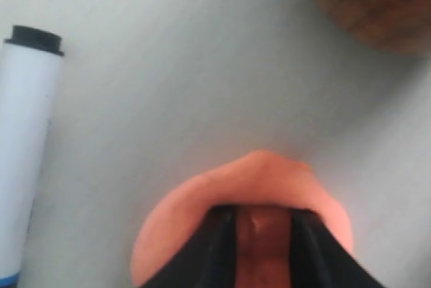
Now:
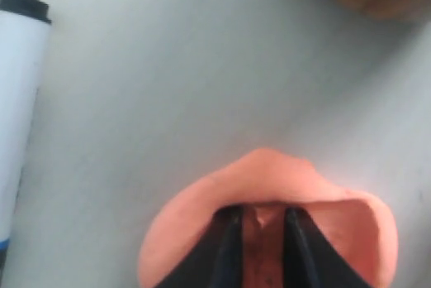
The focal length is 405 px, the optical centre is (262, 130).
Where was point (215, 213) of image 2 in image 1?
moved
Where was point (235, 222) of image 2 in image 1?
on the gripper
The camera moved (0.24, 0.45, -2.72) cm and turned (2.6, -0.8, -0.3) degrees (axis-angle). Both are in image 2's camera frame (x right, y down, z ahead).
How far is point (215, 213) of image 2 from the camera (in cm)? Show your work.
In image 1: it moved, so can't triangulate
Estimated depth ≈ 11.1 cm
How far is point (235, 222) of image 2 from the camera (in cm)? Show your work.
In image 1: it moves with the camera, so can't triangulate
Estimated depth ≈ 10.5 cm
